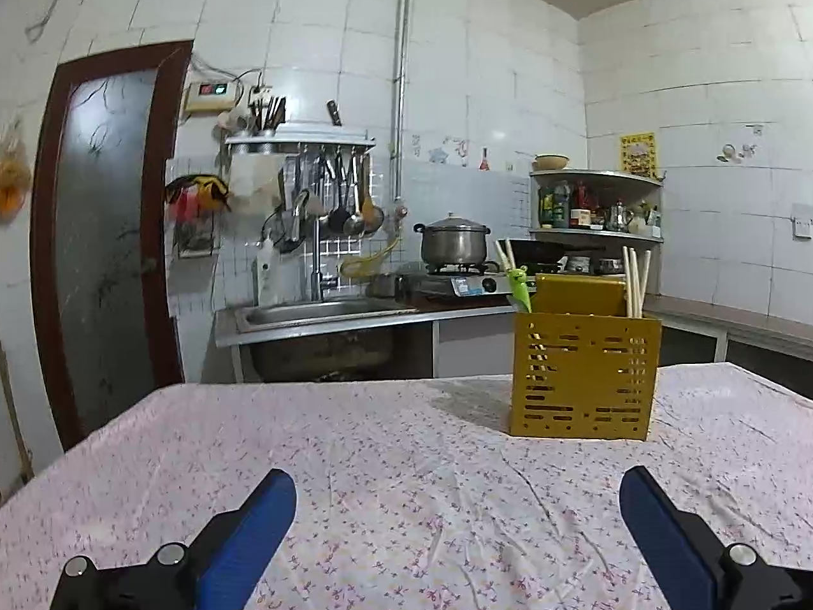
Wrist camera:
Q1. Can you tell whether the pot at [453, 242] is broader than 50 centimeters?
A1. no

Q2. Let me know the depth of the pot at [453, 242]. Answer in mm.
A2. approx. 1355 millimeters

